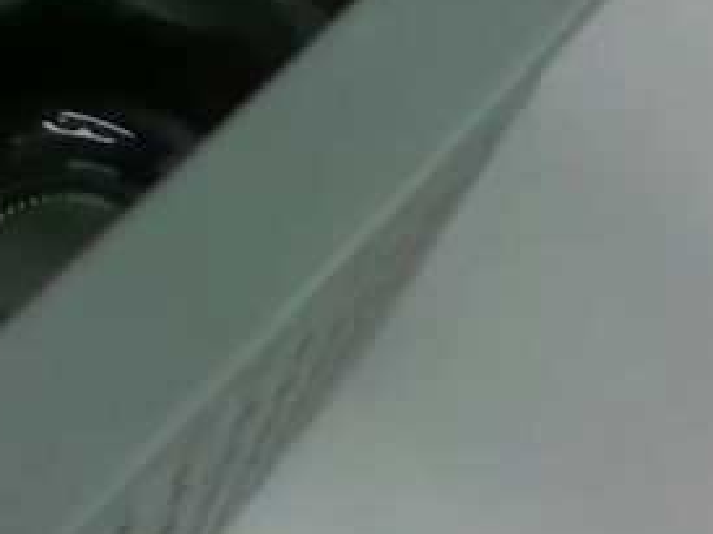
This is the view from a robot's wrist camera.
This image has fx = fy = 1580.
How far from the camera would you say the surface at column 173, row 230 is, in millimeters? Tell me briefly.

Along the camera's viewing axis, the surface at column 173, row 230 is 81 mm out.

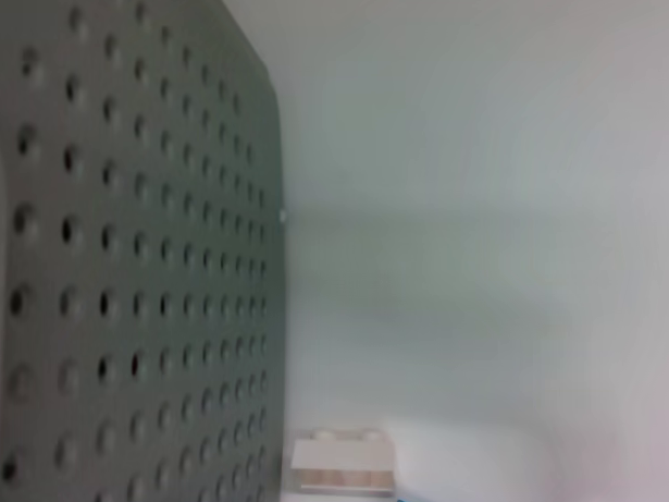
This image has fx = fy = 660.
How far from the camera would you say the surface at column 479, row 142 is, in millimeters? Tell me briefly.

Along the camera's viewing axis, the surface at column 479, row 142 is 212 mm out.

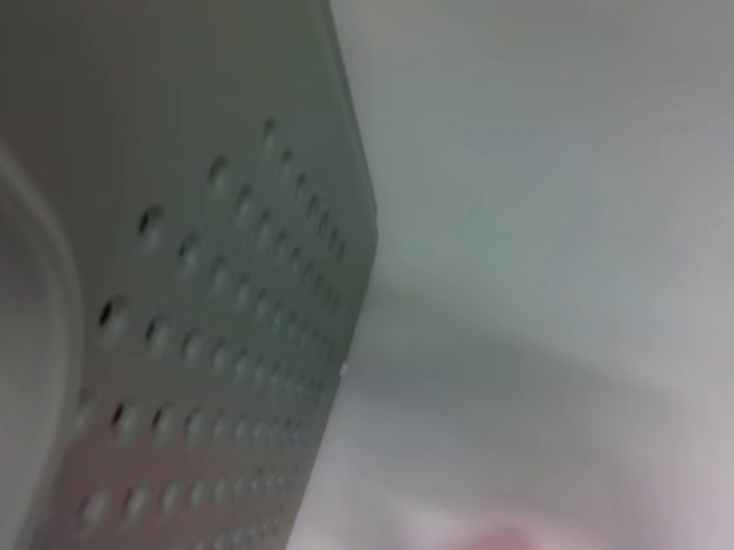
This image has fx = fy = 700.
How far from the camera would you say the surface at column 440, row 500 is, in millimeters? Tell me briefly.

Along the camera's viewing axis, the surface at column 440, row 500 is 194 mm out.

